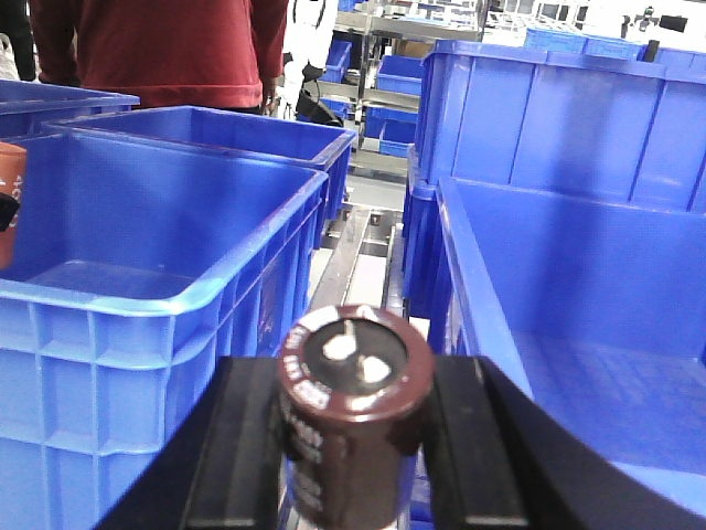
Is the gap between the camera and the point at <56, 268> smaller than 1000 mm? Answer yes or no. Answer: yes
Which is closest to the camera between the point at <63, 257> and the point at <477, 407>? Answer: point at <477, 407>
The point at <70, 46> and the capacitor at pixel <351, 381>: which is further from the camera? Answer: point at <70, 46>
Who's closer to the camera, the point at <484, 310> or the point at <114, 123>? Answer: point at <484, 310>
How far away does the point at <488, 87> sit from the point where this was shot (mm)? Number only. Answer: 578
